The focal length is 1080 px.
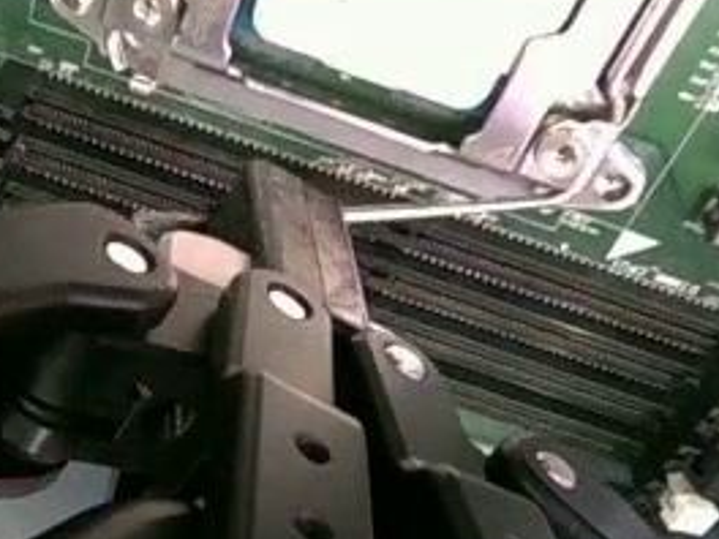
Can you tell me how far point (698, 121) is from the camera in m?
0.183

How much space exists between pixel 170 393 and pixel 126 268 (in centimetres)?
1.4

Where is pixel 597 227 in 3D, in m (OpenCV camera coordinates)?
(0.041, -0.007, 0.196)

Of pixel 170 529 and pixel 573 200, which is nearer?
pixel 170 529

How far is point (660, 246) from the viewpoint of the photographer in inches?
7.78

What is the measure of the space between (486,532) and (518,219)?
0.337 ft

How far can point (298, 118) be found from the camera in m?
0.181

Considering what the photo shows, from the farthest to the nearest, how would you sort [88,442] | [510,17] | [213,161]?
1. [213,161]
2. [510,17]
3. [88,442]

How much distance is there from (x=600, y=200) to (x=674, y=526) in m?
0.065

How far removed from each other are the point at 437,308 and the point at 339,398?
0.081 m

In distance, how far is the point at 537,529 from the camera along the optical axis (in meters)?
0.105

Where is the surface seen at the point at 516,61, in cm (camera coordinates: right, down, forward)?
(2.3, -3.2, 17.1)

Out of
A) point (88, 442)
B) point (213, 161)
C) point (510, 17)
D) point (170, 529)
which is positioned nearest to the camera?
point (170, 529)

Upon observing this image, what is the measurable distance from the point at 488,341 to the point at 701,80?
0.197 ft

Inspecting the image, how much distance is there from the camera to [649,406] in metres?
0.213

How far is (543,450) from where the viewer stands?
0.427ft

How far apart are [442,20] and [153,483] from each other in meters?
0.087

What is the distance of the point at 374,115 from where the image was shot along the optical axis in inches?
7.08

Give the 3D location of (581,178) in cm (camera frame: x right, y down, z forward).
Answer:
(3.6, -1.5, 18.5)

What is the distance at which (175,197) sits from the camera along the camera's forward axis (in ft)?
0.633

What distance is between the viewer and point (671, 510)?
8.29 inches

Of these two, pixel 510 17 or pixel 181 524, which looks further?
pixel 510 17

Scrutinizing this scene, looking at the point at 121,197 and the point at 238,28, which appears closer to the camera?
the point at 238,28
